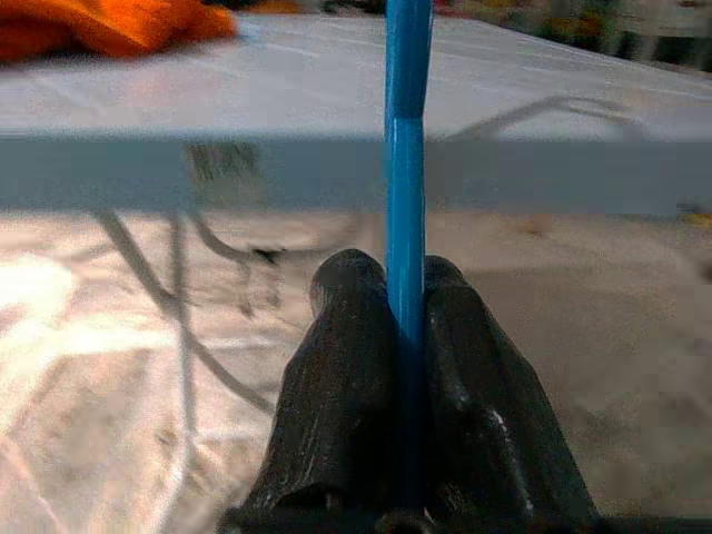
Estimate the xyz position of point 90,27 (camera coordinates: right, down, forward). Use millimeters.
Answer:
(-182, -161, 309)

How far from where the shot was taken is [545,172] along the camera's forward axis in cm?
19.8

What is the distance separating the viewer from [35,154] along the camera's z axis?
172 millimetres

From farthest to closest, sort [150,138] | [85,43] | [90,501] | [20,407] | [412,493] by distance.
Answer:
[20,407]
[90,501]
[85,43]
[150,138]
[412,493]

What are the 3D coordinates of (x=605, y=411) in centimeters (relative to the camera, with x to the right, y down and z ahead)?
(53.9, 32.2, 96.1)

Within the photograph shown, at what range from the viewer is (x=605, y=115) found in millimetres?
222

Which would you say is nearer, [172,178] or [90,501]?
[172,178]

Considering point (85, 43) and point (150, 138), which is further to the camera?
point (85, 43)

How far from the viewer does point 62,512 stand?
771mm

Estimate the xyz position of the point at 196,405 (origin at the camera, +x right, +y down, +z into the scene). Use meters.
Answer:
(-0.338, 0.307, 0.956)

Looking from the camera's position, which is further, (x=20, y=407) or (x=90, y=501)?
(x=20, y=407)

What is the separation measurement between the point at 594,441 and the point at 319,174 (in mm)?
956

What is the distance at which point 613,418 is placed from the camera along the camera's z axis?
3.104 feet

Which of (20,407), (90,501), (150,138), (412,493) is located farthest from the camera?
(20,407)

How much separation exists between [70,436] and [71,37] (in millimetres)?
849

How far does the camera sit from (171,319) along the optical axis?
704 mm

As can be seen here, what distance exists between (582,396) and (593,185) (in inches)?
37.30

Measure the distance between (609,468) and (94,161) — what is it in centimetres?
99.8

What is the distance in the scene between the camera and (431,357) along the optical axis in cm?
6.6

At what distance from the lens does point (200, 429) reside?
35.71 inches

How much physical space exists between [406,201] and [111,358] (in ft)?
3.862

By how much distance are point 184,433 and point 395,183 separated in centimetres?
76.4

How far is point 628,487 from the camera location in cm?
82.9
